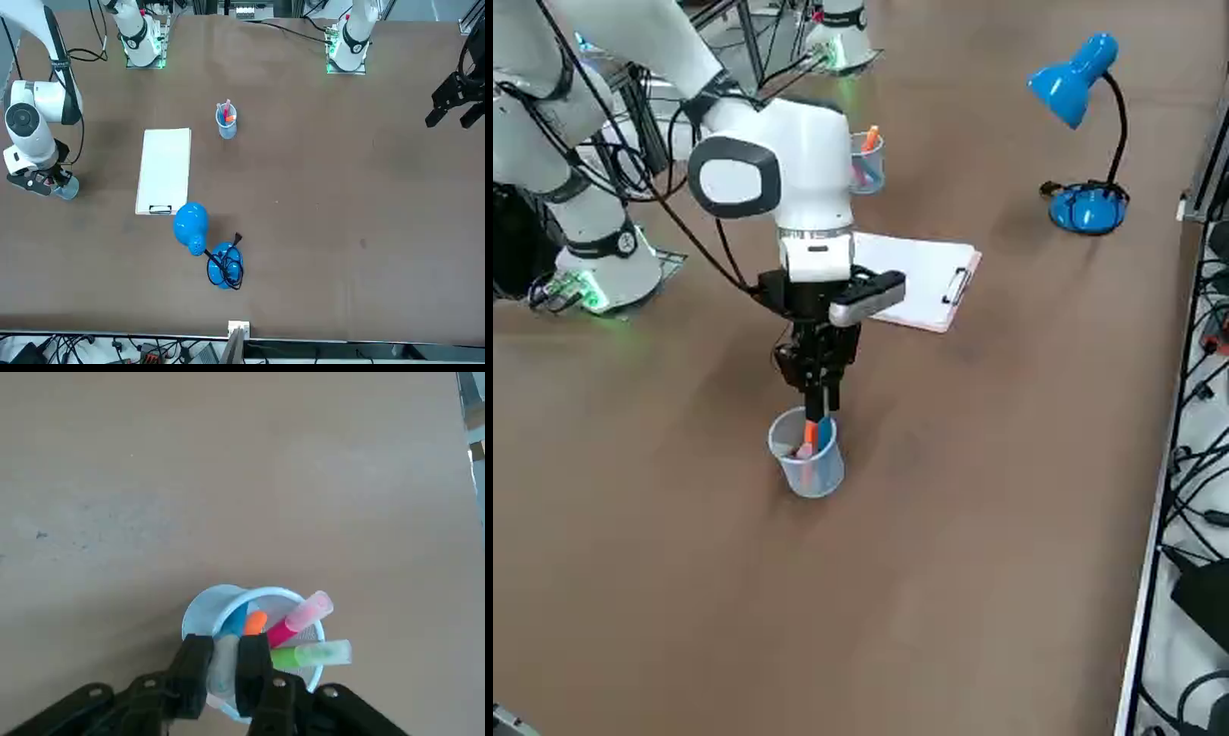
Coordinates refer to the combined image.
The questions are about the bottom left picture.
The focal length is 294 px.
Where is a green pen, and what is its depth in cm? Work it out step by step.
Location: (310, 655)
Edges: (310, 643), (312, 666)
Span in pixels = √((312 - 310)² + (666 - 643)²) = 23 px
Actual span ≈ 1.5 cm
Distance = focal length × actual span / span in pixels = 294 × 1.5 / 23 = 19.2 cm
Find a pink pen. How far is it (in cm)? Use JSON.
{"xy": [299, 618], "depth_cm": 20.4}
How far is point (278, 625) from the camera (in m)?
0.219
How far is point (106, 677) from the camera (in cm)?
24.1
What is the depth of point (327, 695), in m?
0.096
